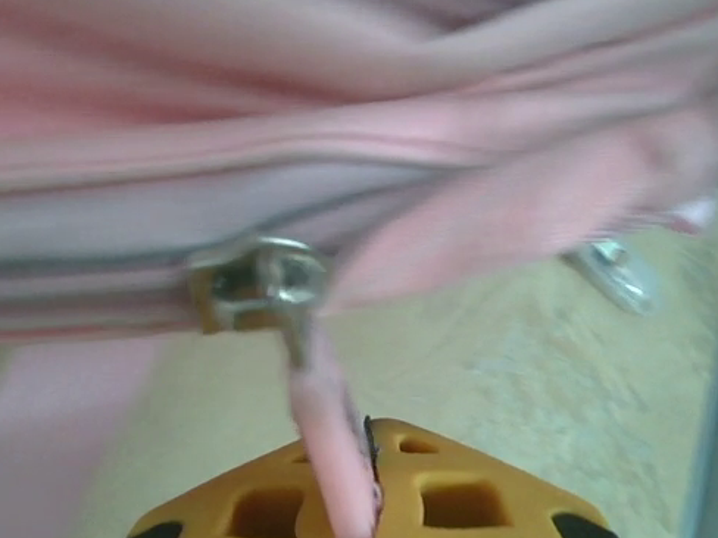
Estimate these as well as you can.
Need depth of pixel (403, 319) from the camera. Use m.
0.288 meters.
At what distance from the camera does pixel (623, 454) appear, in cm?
30.6 centimeters.
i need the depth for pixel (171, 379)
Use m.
0.215 meters.
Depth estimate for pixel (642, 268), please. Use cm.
39.8 centimeters.
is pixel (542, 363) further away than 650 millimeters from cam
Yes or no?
No.
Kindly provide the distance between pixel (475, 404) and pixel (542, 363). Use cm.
6.0 centimeters.
